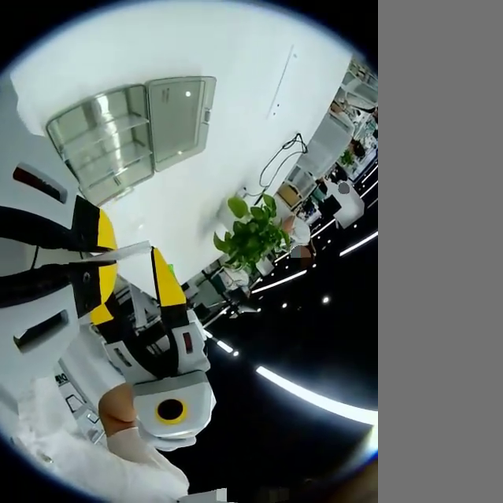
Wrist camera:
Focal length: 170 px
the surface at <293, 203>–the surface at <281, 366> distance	3.918 m
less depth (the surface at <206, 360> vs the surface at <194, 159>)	the surface at <206, 360>
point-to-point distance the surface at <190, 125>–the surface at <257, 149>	0.344 m
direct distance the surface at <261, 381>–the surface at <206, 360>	3.460 m
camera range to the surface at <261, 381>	2.288 m
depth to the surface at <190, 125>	0.217 m
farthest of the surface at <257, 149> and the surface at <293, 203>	the surface at <293, 203>
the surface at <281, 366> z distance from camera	2.318 m
